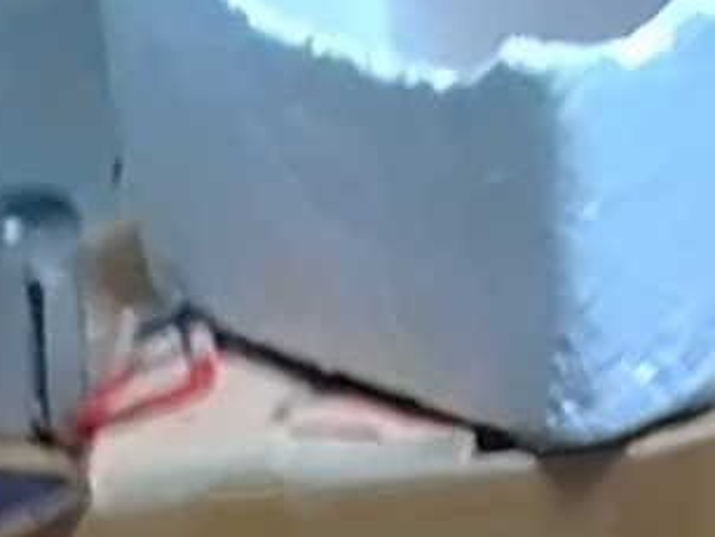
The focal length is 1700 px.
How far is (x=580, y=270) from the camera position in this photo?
0.739 metres

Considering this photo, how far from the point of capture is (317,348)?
0.886 meters

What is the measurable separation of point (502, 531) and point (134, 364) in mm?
229

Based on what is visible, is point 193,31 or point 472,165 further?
point 193,31

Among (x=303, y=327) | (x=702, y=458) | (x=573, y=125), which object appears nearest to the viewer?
(x=573, y=125)

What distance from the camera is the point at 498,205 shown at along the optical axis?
2.423ft

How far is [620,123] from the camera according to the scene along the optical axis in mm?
730

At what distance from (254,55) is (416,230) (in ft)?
0.411

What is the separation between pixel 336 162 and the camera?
0.805 metres

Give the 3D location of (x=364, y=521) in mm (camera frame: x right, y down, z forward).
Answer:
(3, 118, 789)

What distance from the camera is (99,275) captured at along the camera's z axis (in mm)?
1075

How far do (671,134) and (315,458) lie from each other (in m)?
0.220

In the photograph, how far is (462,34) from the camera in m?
1.078

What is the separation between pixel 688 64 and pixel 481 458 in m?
0.204

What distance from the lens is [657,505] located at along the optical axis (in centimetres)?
79.3

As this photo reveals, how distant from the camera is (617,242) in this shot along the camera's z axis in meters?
0.748

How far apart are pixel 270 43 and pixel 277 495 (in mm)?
221

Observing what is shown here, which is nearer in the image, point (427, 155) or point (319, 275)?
point (427, 155)

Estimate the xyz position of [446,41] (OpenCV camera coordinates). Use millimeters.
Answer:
(57, -145, 1085)

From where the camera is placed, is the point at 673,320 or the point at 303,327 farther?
the point at 303,327

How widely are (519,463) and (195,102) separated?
0.250 meters

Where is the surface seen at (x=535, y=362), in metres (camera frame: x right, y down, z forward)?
(0.080, 0.042, 0.764)

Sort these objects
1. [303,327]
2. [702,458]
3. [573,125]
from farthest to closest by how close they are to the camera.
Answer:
[303,327], [702,458], [573,125]
